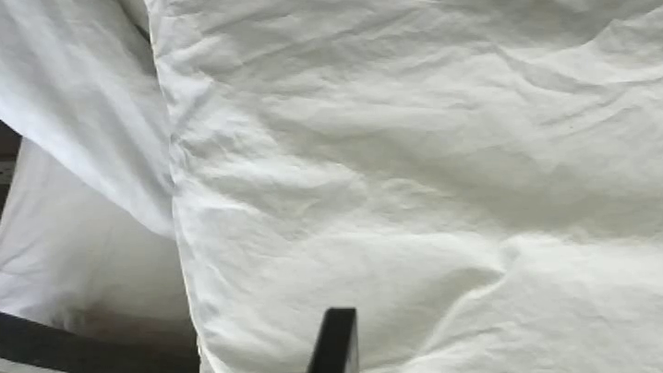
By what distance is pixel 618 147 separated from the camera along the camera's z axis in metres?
0.412

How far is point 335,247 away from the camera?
17.13 inches

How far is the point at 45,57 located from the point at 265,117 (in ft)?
0.614

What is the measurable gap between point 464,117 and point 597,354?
21.0cm

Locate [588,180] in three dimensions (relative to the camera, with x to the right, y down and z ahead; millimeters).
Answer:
(165, -4, 421)

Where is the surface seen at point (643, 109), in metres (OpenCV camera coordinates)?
(0.191, -0.048, 0.402)

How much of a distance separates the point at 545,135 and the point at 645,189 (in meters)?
0.082

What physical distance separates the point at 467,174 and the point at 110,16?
0.272 meters

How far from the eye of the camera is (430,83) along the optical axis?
0.402m

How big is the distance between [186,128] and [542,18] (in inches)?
8.81

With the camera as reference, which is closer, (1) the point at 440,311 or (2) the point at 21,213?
(1) the point at 440,311

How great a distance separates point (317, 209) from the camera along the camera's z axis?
0.429m

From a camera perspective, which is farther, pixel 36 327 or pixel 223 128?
pixel 36 327

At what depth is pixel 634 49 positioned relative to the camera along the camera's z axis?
15.34 inches

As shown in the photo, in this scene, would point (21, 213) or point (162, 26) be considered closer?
point (162, 26)

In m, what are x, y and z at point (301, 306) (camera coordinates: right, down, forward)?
(-0.019, 0.079, 0.448)

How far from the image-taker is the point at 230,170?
434 millimetres

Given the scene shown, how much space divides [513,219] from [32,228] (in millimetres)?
445

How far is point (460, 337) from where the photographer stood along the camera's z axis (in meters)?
0.454

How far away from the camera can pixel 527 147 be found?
41.2cm

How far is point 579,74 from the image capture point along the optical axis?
0.396 metres
